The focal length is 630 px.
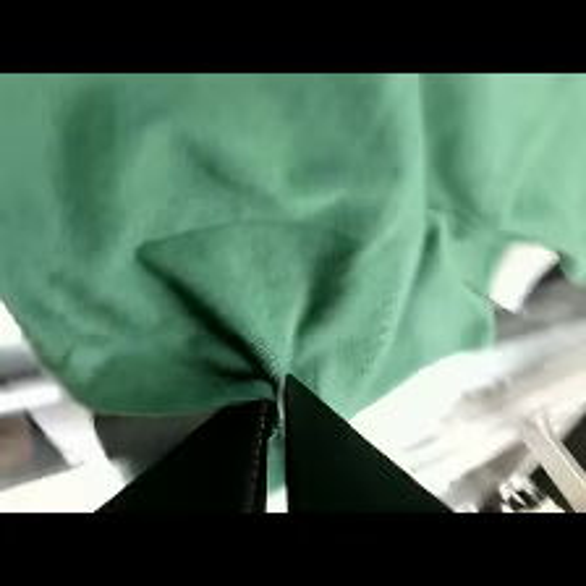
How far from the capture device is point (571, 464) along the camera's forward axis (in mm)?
449

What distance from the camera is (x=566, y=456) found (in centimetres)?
45.5
